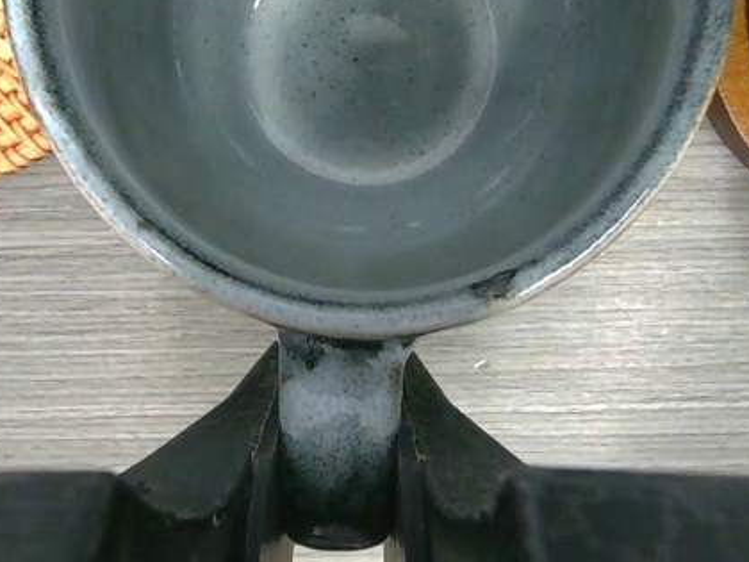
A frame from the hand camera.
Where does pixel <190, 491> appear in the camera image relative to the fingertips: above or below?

Below

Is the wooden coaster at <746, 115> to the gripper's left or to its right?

Right

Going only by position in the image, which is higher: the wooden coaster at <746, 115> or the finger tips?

The wooden coaster at <746, 115>

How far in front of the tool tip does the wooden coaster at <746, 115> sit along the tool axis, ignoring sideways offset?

Roughly 46 mm

